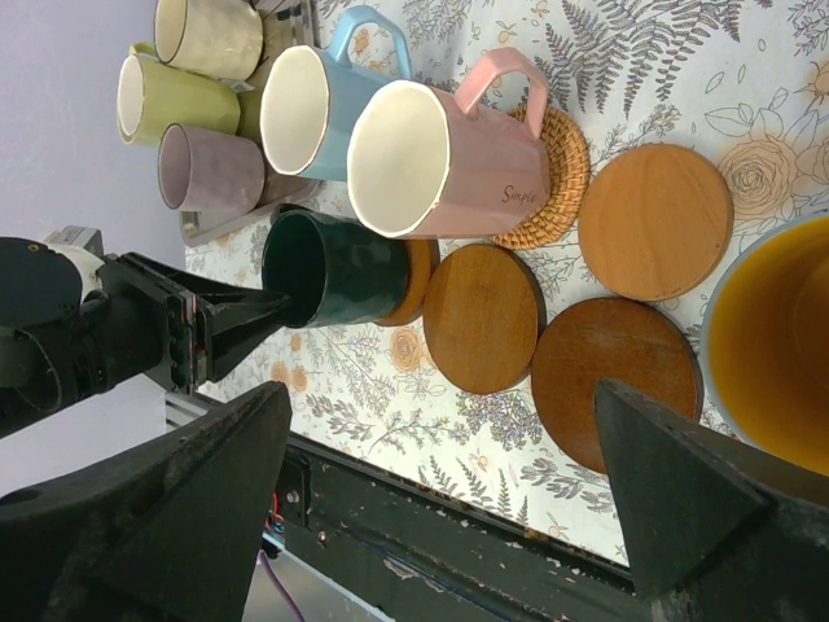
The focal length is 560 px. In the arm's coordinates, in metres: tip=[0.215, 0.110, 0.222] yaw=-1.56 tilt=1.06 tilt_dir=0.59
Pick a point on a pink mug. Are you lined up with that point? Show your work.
Pink mug: pixel (461, 156)
Going straight down, the gripper lands at: (722, 332)
Gap right in the image: about -0.089 m
Gap up in the image: about 0.091 m
Image right, in the arm's axes = (cos(yaw), sin(yaw)) = (cos(-1.56), sin(-1.56)) = (0.011, -1.000)
Image up, in the arm's axes = (-sin(yaw), cos(yaw)) = (1.000, 0.011)
Move = gap right * image right + gap up * image up = -0.089 * (0.011, -1.000) + 0.091 * (1.000, 0.011) = (0.090, 0.090) m
New position = tip + move = (0.215, 0.110) + (0.090, 0.090) = (0.305, 0.200) m
Length of the move = sqrt(0.090^2 + 0.090^2) = 0.127 m
Lined up (within 0.02 m)? 0.127 >= 0.02, so no
